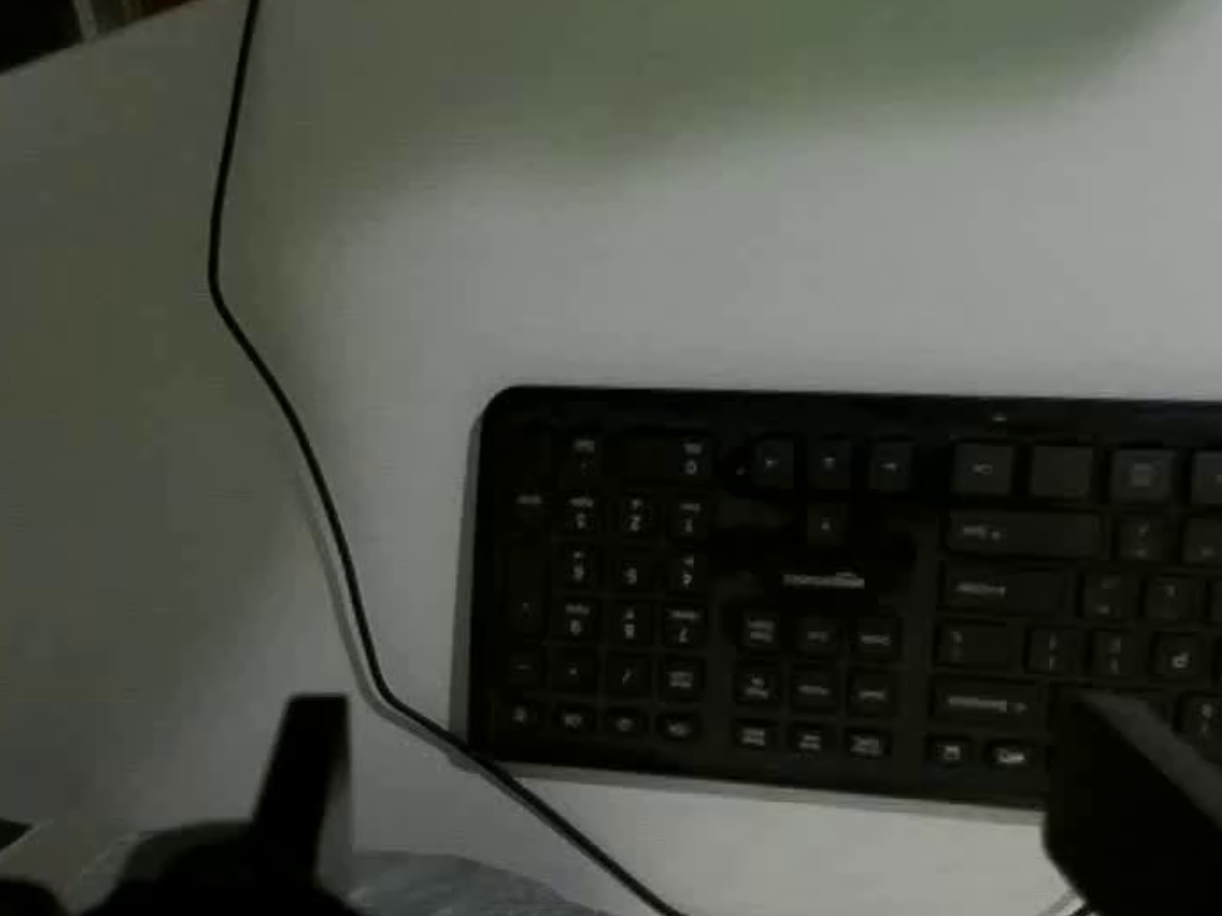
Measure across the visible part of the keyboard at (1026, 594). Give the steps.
Physical size ≈ 13.8 cm
Edges: (1020, 805), (1032, 400)
Size in pixels = √((1032 − 1020)² + (805 − 400)²) = 405 px
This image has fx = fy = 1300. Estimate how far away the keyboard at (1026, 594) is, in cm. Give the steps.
Depth = focal length × physical size / size in pixels = 1300 × 13.8 / 405 = 44.3 cm
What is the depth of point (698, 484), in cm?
46.2
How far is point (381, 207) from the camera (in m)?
0.486
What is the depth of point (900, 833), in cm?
47.8
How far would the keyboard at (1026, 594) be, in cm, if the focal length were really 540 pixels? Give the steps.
Depth = focal length × physical size / size in pixels = 540 × 13.8 / 405 = 18.4 cm
